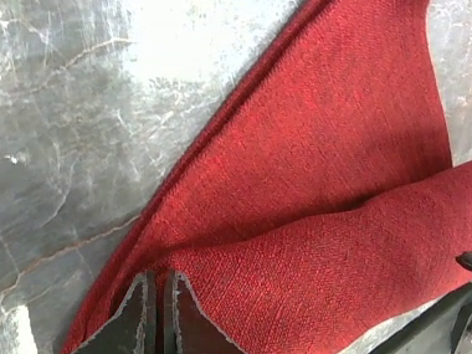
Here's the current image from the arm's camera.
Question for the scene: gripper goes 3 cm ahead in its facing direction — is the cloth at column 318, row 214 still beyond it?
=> Yes
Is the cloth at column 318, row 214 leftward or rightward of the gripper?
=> right
